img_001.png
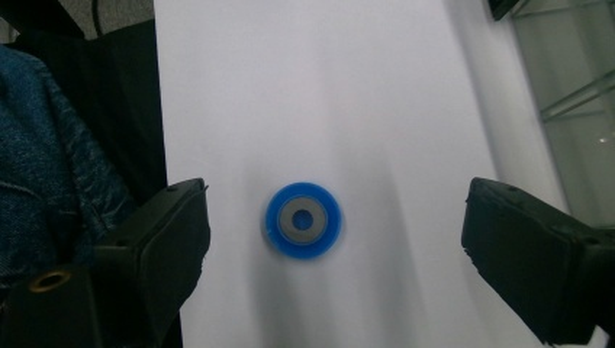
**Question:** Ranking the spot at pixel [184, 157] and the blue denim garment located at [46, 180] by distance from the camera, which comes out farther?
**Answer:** The blue denim garment located at [46, 180]

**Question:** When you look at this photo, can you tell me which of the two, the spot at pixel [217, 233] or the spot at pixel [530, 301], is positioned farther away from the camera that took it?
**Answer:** The spot at pixel [217, 233]

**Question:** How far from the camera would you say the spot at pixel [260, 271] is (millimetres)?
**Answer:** 123 millimeters

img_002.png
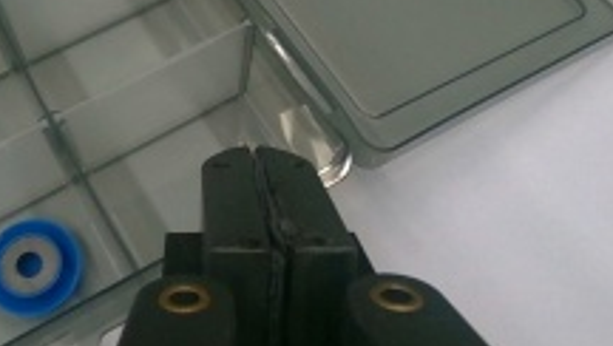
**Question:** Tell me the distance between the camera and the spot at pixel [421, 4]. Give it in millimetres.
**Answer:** 237 millimeters

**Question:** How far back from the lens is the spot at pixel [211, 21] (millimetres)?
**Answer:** 221 millimeters

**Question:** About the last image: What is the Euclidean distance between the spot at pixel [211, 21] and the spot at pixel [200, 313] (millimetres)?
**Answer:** 169 millimeters

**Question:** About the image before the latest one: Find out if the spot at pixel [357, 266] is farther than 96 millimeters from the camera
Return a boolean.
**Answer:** True

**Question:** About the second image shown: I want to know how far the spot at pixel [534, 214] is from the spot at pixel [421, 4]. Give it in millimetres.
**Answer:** 85 millimeters

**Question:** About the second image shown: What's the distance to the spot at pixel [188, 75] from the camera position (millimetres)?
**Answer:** 178 millimeters

